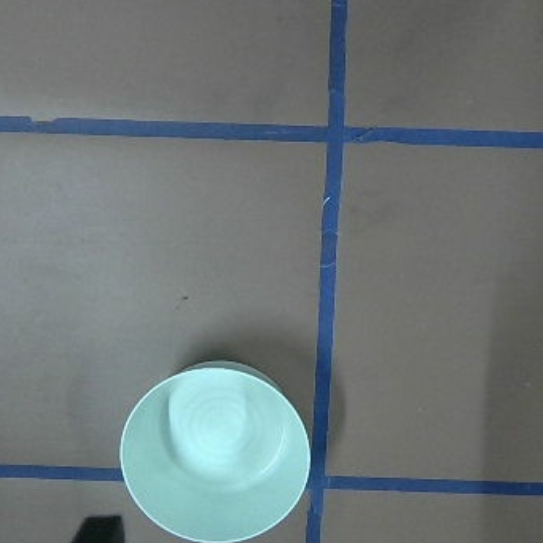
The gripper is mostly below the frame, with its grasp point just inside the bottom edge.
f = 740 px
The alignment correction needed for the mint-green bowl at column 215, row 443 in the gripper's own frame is 6.6 cm to the left and 10.0 cm down.
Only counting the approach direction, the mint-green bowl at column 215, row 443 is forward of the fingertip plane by 34.2 cm.
